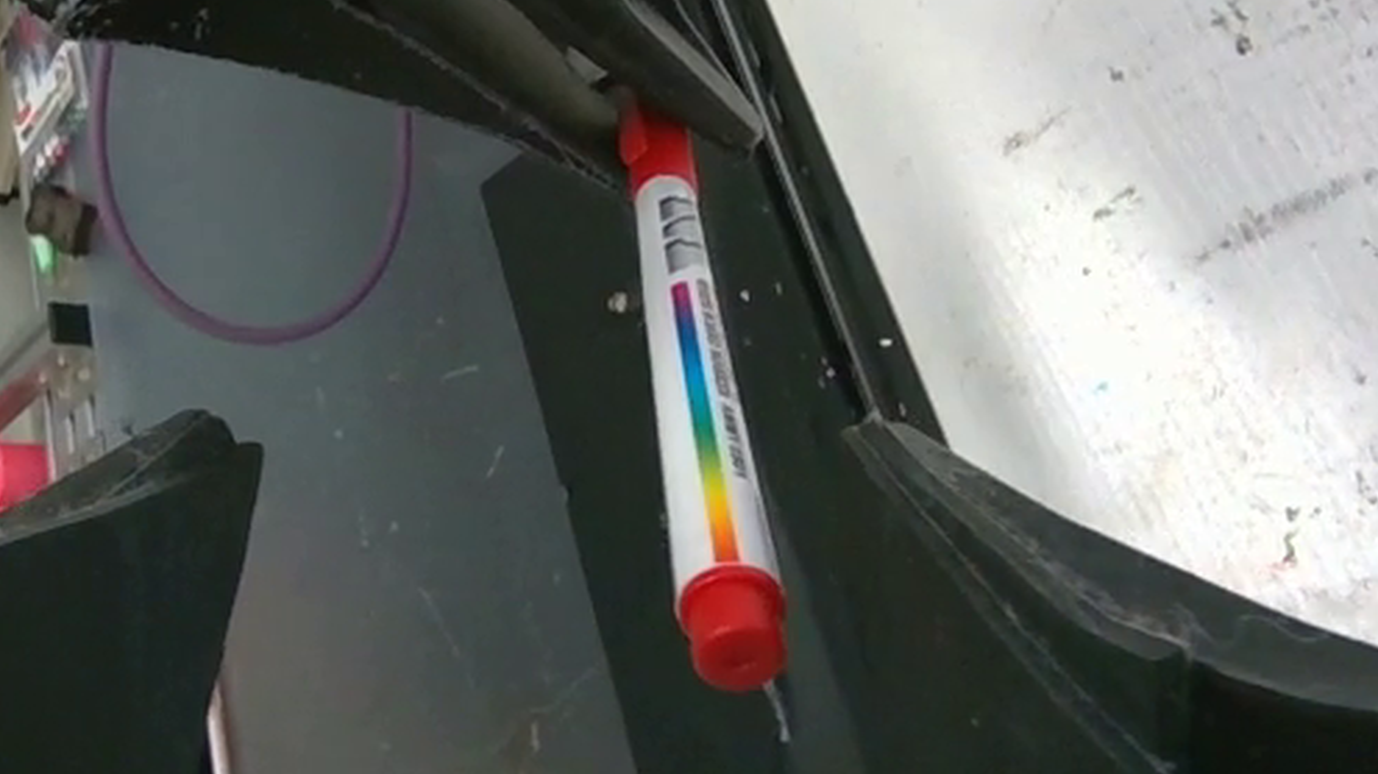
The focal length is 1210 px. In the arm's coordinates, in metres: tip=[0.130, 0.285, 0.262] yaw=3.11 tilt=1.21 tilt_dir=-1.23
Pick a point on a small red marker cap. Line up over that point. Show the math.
Small red marker cap: at (730, 611)
Spot straight below the gripper: (1192, 475)
Offset right in the image ≈ 0.037 m (measured parallel to the ground, though from here the point appears left of the landing spot)
Offset up in the image ≈ -0.019 m
Image right, in the arm's axes = (cos(yaw), sin(yaw)) = (cos(3.11), sin(3.11)) = (-1.000, 0.032)
Image up, in the arm's axes = (-sin(yaw), cos(yaw)) = (-0.032, -1.000)
Move = offset right × image right + offset up × image up = 0.037 × (-1.000, 0.032) + (-0.019) × (-0.032, -1.000) = (-0.036, 0.020) m
New position = tip + move = (0.130, 0.285) + (-0.036, 0.020) = (0.094, 0.305) m
Length of the move = √((-0.036)² + 0.020²) = 0.041 m
Lined up to begin with (within 0.02 m)? 0.041 ≥ 0.02, so no
